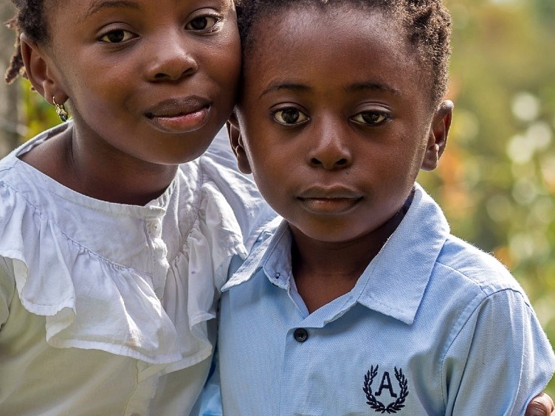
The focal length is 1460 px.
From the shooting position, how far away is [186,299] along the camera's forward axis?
5.56 feet

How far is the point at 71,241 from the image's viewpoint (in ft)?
5.26

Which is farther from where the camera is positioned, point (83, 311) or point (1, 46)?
point (1, 46)

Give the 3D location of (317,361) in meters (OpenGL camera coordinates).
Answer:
(0.04, -0.17, -1.58)

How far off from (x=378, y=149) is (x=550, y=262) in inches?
169

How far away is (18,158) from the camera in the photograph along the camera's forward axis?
1690mm

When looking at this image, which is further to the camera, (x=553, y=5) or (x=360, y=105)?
(x=553, y=5)

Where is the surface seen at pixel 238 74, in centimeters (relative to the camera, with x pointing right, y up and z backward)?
(-4, 15, -164)

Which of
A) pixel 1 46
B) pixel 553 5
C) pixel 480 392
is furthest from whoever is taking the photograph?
pixel 553 5

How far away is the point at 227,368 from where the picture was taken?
1.67 meters

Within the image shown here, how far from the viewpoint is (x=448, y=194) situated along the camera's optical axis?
5082 mm

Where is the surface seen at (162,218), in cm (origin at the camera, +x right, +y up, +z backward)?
(-13, -1, -171)

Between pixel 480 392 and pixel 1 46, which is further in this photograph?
pixel 1 46

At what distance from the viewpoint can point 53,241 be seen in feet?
5.17

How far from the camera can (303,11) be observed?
1589mm

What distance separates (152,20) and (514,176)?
427 cm

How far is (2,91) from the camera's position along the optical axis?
2.17 metres

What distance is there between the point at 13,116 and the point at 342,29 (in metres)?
0.78

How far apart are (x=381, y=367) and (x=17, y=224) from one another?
0.41 m

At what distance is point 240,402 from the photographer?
5.40 ft

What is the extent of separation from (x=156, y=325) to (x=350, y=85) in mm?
339

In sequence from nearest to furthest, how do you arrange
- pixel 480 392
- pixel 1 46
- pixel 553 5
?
pixel 480 392 → pixel 1 46 → pixel 553 5

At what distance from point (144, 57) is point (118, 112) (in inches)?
2.6
